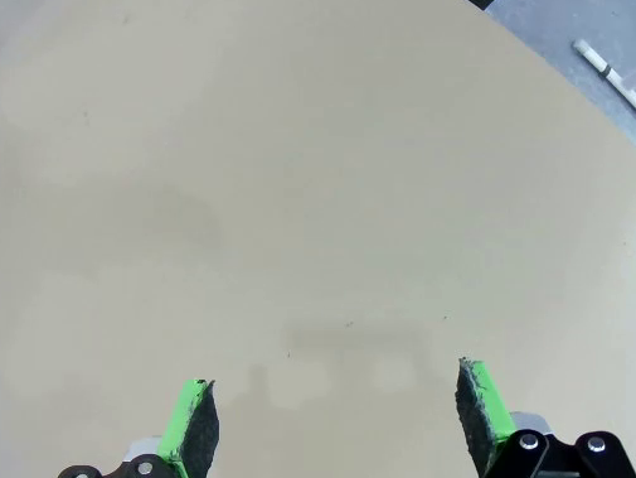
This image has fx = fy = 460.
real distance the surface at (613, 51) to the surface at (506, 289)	160.6 centimetres
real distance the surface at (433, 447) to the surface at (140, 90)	29.5 centimetres
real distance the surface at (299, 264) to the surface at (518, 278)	14.5 centimetres
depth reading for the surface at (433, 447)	25.3 centimetres
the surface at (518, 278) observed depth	27.9 centimetres
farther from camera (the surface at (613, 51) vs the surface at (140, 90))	the surface at (613, 51)
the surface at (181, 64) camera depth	27.9 centimetres
